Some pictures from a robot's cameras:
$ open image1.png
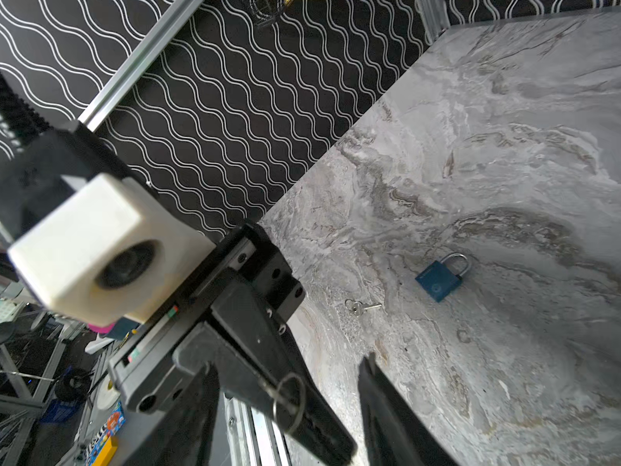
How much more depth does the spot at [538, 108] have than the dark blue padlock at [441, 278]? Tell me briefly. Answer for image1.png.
Around 6.1 cm deeper.

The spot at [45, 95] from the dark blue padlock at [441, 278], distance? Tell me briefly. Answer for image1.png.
About 69.5 cm apart.

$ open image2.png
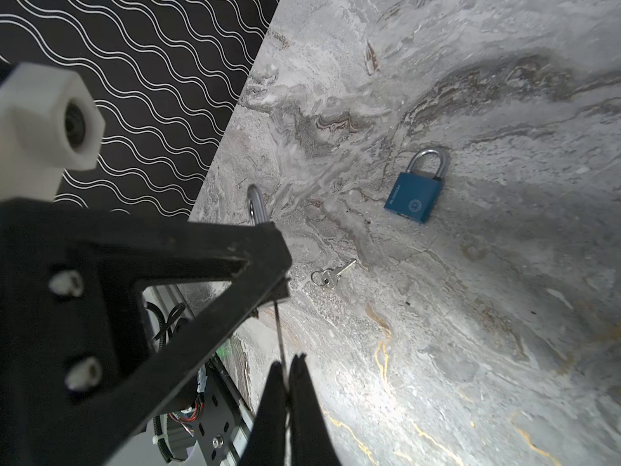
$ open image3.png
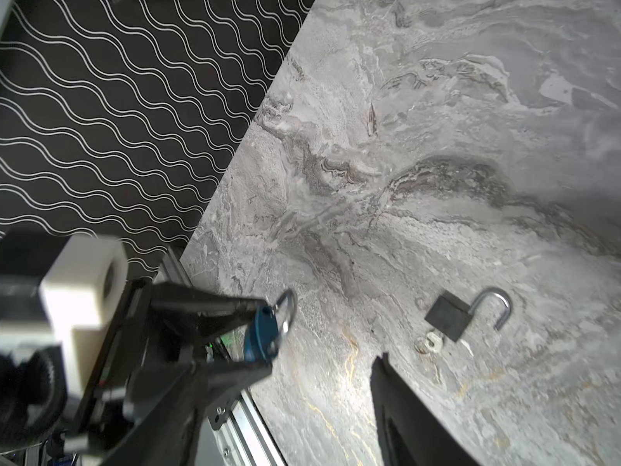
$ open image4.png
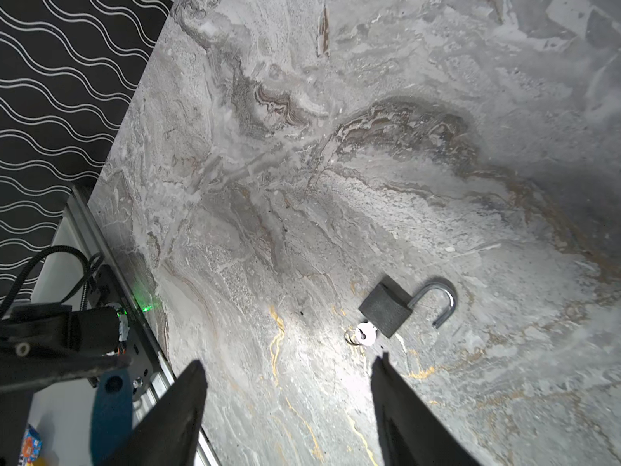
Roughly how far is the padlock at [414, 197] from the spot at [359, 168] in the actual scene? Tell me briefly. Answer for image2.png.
Estimated: 7.7 cm.

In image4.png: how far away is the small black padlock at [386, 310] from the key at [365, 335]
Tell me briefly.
That's roughly 3.0 cm.

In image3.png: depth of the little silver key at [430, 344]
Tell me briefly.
It's about 27.1 cm away.

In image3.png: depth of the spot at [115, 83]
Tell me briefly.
I'd estimate 42.7 cm.

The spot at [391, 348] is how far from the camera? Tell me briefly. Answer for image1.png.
Maybe 33.0 cm.

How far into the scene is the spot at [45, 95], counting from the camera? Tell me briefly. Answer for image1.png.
Looks like 41.9 cm.

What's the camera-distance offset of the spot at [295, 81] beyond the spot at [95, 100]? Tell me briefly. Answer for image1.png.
Estimated 16.2 cm.

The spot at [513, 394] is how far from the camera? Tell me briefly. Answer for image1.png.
It's 25.4 cm away.

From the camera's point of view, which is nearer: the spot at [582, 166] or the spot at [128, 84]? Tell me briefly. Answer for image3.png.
That's the spot at [582, 166].

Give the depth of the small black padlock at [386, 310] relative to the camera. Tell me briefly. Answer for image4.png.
Roughly 21.4 cm.

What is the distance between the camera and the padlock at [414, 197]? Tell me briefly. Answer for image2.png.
It's 23.1 cm away.

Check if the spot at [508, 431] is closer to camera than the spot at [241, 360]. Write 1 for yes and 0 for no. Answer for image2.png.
1

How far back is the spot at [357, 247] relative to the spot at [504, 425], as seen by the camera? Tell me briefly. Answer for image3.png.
I'd say 11.2 cm.

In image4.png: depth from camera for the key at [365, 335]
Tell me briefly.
Approximately 22.7 cm.

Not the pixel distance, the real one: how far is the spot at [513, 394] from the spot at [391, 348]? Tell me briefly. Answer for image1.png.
Straight line: 11.3 cm.

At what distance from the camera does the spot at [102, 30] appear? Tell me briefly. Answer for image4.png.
Roughly 38.2 cm from the viewpoint.

